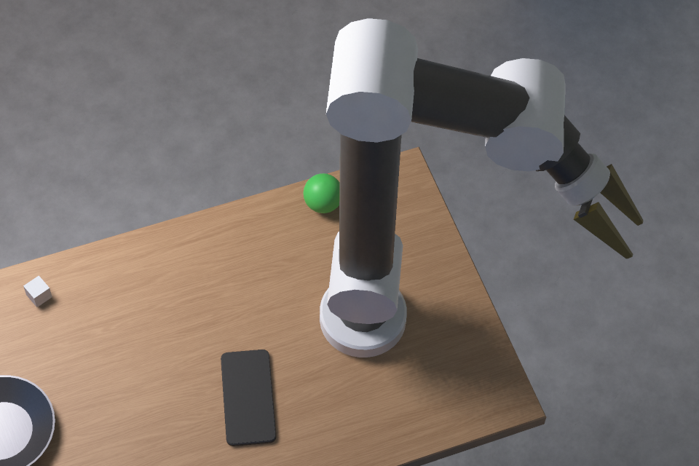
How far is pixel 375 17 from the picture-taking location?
385.5 cm

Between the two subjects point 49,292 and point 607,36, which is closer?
point 49,292

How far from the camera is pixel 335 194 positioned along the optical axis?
8.357 feet

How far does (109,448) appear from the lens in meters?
2.36

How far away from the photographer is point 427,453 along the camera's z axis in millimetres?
2367

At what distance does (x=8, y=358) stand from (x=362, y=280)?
1.946 feet

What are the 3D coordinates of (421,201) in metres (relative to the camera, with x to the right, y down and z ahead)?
(0.122, -0.054, 2.609)

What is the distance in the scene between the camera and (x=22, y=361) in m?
2.44

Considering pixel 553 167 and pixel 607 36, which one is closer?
pixel 553 167

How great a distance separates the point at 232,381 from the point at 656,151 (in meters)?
1.60

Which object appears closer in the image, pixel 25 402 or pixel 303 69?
pixel 25 402

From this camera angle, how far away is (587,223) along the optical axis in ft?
7.04

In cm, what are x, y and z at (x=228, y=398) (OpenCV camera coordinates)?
(-18.9, 25.9, 239.9)

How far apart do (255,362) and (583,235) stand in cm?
131.0

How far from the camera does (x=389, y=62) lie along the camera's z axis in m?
1.90

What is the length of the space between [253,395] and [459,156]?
54.08 inches

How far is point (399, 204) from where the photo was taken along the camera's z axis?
2.60 meters
